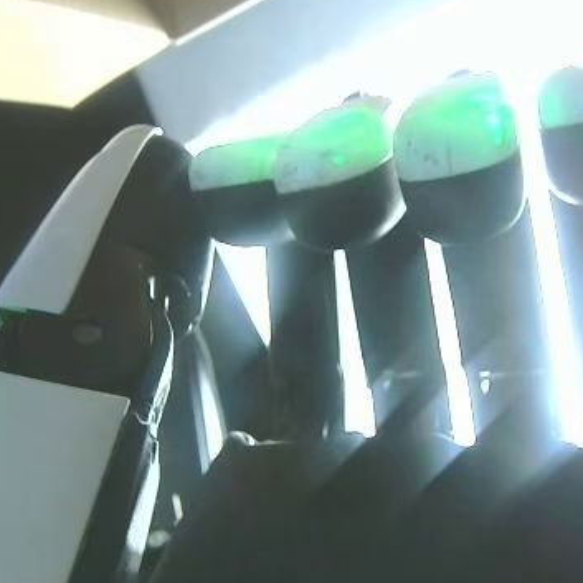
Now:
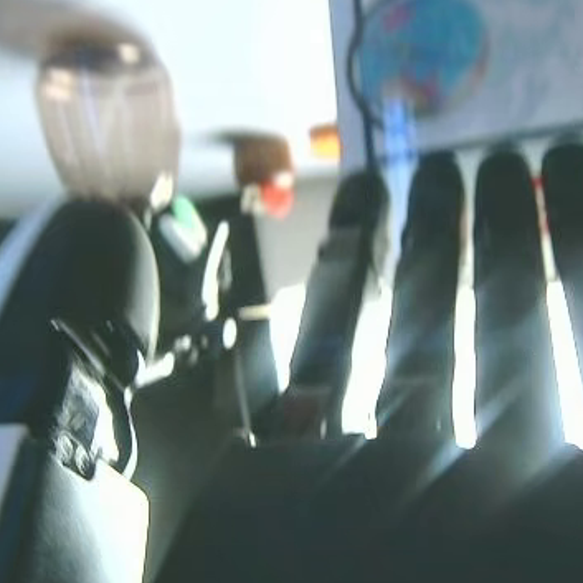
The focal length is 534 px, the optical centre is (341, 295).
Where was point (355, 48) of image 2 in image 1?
out of view
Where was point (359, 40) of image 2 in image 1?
out of view
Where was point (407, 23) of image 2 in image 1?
out of view
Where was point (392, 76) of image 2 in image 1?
out of view
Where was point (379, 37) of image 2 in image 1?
out of view
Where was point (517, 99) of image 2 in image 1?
out of view
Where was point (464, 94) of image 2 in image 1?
out of view
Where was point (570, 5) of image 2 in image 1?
out of view
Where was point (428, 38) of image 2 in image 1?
out of view
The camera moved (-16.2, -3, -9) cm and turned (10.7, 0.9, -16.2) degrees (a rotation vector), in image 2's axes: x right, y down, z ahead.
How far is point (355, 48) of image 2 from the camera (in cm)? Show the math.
In image 1: out of view, so can't triangulate
Depth ≈ 21.8 cm
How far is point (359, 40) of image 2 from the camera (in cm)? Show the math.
In image 1: out of view, so can't triangulate
Depth ≈ 21.8 cm
